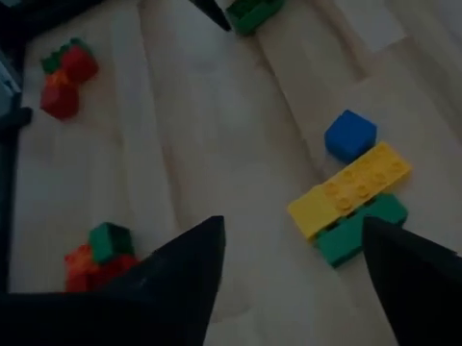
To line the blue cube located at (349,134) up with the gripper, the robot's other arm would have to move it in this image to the left.
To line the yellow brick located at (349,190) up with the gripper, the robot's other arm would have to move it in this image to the left.
